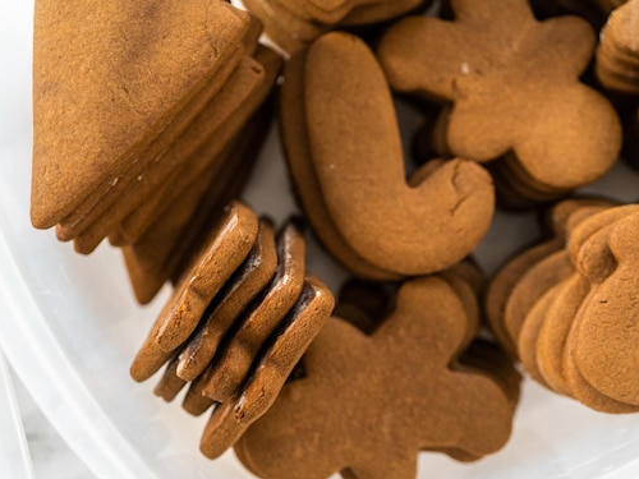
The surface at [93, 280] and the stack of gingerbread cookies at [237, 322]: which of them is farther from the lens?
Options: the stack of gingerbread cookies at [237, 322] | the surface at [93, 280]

the surface at [93, 280]

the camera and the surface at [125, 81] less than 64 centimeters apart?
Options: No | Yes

Yes

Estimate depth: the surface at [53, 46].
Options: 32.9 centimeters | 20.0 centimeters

32.9 centimeters

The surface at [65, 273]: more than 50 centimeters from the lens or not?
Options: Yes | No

No

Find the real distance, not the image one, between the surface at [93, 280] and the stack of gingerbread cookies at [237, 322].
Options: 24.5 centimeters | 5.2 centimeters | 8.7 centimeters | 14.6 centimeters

8.7 centimeters

